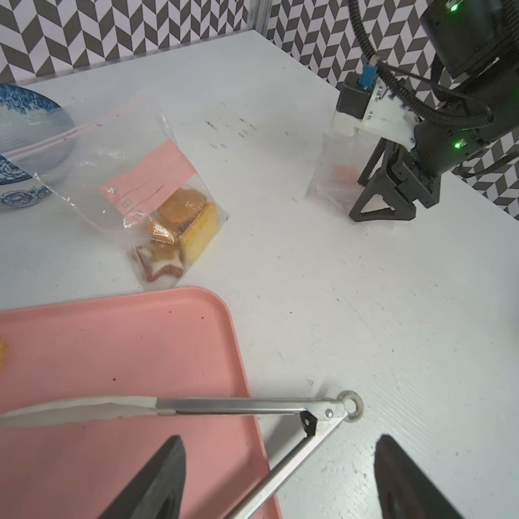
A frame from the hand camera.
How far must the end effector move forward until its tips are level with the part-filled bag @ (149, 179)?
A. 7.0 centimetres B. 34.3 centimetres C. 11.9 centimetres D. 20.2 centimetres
D

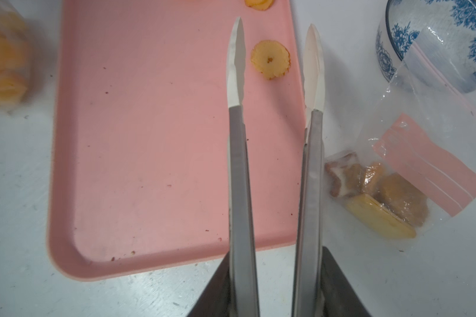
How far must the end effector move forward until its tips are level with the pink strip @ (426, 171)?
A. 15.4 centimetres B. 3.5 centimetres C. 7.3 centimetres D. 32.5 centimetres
C

